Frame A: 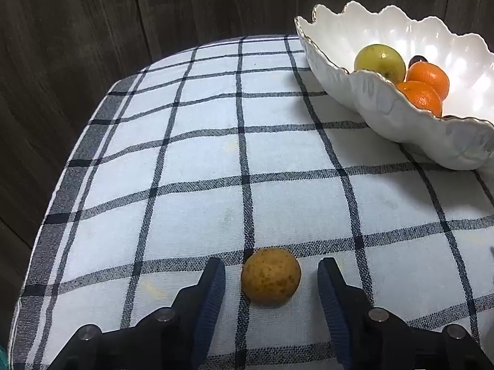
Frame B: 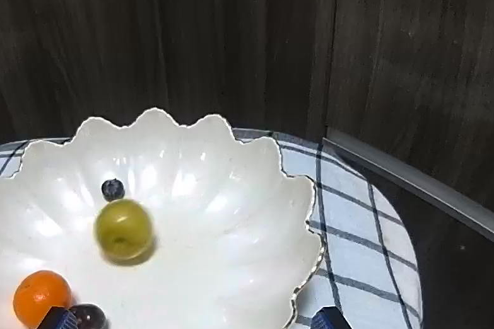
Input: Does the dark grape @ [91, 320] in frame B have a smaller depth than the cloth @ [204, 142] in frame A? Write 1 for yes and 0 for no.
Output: 0
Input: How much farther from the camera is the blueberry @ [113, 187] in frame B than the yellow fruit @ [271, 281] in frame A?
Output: 262mm
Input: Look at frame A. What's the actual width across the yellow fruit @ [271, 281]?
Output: approx. 26mm
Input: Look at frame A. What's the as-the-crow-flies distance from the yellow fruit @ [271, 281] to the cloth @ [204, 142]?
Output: approx. 124mm
